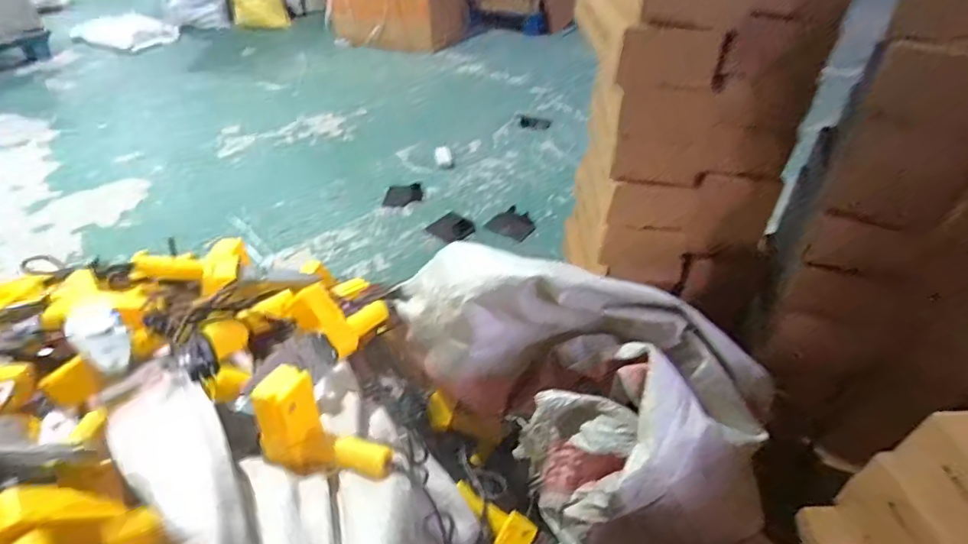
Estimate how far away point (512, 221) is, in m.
1.558
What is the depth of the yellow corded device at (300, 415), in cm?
57.0
